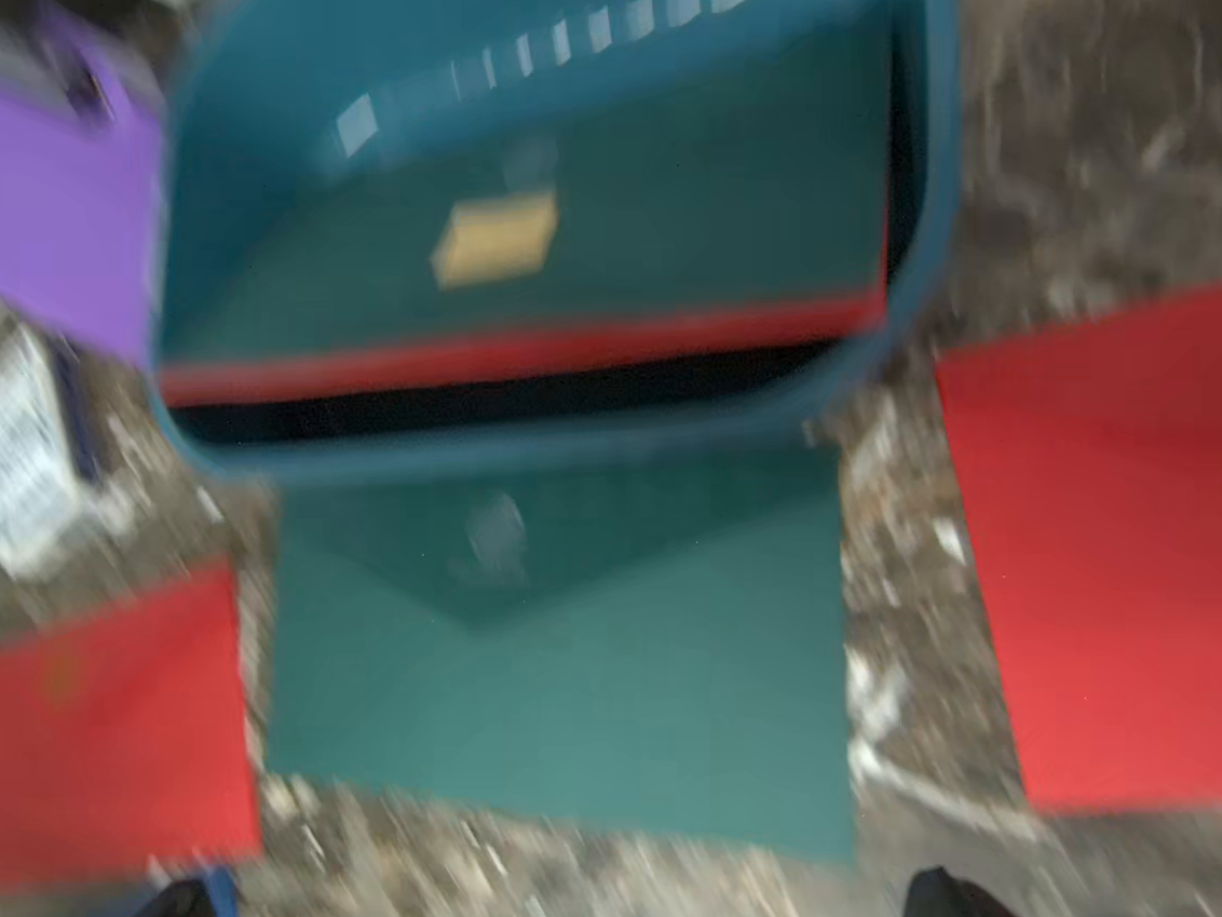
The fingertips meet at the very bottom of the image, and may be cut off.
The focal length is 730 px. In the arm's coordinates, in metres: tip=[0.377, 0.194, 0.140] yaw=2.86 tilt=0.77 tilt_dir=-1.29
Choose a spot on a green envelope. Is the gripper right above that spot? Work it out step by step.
Green envelope: pixel (568, 644)
Where the gripper would land: (770, 759)
Offset right in the image ≈ -0.063 m
Offset up in the image ≈ 0.028 m
Image right, in the arm's axes = (cos(yaw), sin(yaw)) = (cos(2.86), sin(2.86)) = (-0.961, 0.278)
Image up, in the arm's axes = (-sin(yaw), cos(yaw)) = (-0.278, -0.961)
Move = offset right * image right + offset up * image up = -0.063 * (-0.961, 0.278) + 0.028 * (-0.278, -0.961) = (0.053, -0.044) m
Target = tip + move = (0.377, 0.194) + (0.053, -0.044) = (0.430, 0.150) m
Distance to move = sqrt(0.053^2 + (-0.044)^2) = 0.069 m
Lined up (within 0.02 m)? 0.069 >= 0.02, so no
